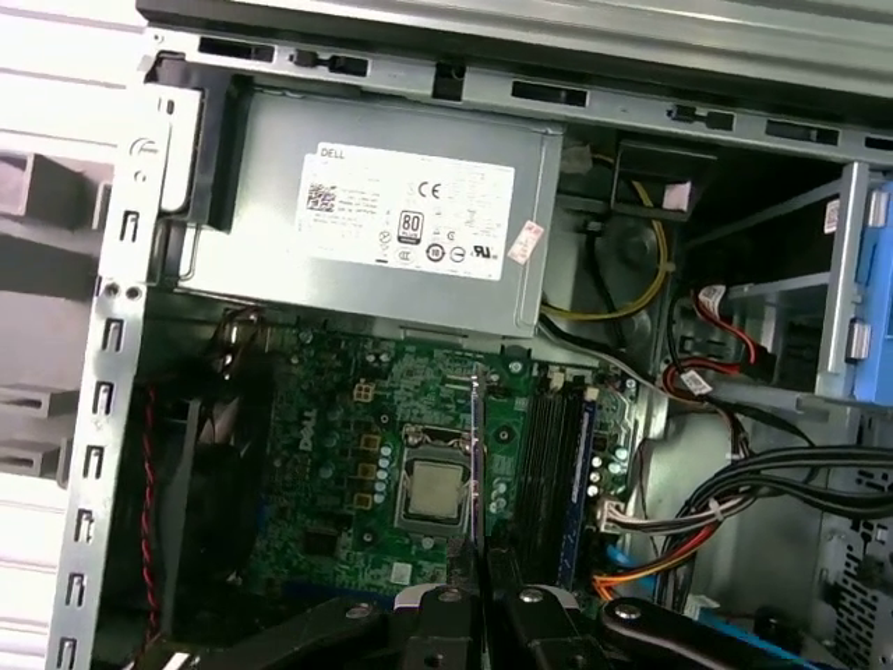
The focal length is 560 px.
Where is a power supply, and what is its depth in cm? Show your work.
Pixel: (370, 225)
Edge pixels: (238, 190), (546, 233)
Size in the image = √((546 - 238)² + (233 - 190)²) = 311 px
Actual size ≈ 11.4 cm
Distance from the camera = focal length · actual size / size in the image = 560 · 11.4 / 311 = 20.5 cm
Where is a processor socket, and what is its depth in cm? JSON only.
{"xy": [434, 492], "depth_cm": 33.8}
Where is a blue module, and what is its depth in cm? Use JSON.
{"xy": [582, 476], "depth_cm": 32.7}
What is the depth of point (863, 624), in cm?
33.2
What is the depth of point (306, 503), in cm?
34.4
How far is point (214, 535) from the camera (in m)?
0.249
